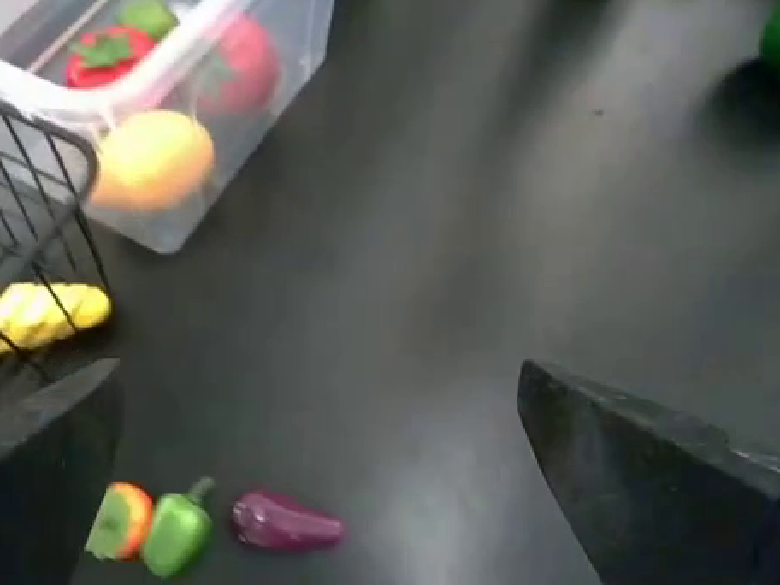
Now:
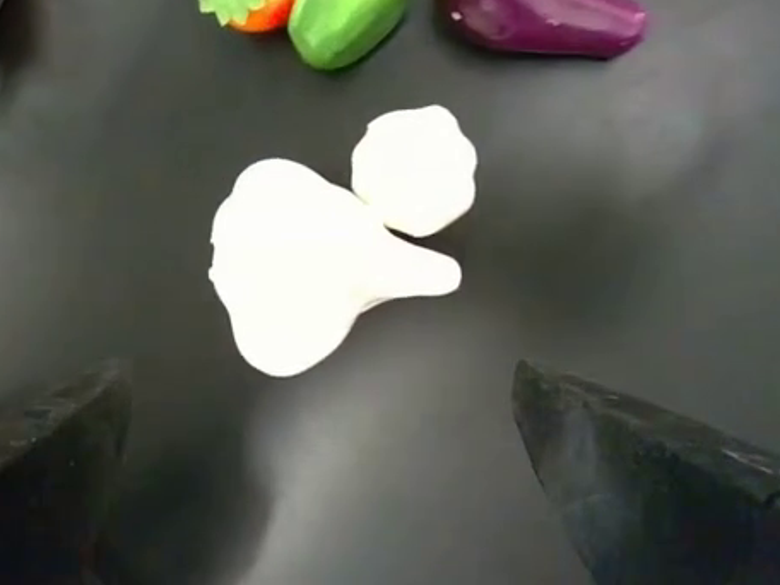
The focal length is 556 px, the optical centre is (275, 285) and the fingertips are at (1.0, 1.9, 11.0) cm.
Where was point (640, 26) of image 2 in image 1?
[341, 528]
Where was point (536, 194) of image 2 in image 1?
out of view
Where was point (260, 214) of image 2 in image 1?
out of view
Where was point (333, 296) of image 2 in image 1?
out of view
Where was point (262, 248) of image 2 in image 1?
out of view
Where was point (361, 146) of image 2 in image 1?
out of view
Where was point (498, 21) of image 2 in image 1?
[265, 538]
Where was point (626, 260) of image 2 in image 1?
out of view
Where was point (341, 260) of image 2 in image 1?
out of view
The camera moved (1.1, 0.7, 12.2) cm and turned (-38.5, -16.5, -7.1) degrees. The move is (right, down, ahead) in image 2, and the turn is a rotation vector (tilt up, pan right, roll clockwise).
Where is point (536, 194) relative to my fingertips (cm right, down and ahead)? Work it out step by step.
Match in image 1: out of view, so can't triangulate
Depth ≈ 16.8 cm
Right of the camera = (x - centre x) × depth / focal length = (536 - 275) × 16.8 / 556 = 7.9 cm
Down from the camera = (y - centre y) × depth / focal length = (194 - 285) × 16.8 / 556 = -2.7 cm
From the fingertips = (right, down, depth) - fingertips = (7.9, -2.7, 16.8) - (1.0, 1.9, 11.0) = (6.9, -4.6, 5.8) cm
Between the fingers? no
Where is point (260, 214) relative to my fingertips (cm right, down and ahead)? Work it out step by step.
Match in image 1: out of view, so can't triangulate
Depth ≈ 15.6 cm
Right of the camera = (x - centre x) × depth / focal length = (260 - 275) × 15.6 / 556 = -0.4 cm
Down from the camera = (y - centre y) × depth / focal length = (214 - 285) × 15.6 / 556 = -2.0 cm
From the fingertips = (right, down, depth) - fingertips = (-0.4, -2.0, 15.6) - (1.0, 1.9, 11.0) = (-1.4, -3.9, 4.6) cm
Between the fingers? no
